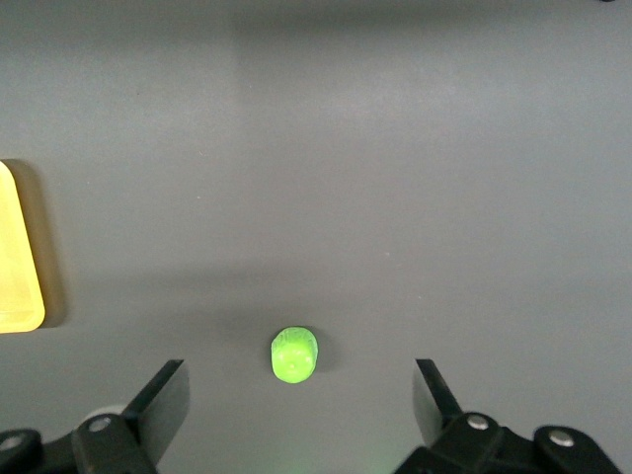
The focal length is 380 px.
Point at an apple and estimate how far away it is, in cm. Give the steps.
Location: (294, 356)
Edges: (294, 327), (294, 383)
Span in the image = 383 − 327 = 56 px
True span ≈ 8.2 cm
Distance = focal length × true span / span in the image = 380 × 8.2 / 56 = 55.6 cm
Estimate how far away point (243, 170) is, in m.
0.555
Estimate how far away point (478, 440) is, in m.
0.096
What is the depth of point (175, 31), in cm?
51.5
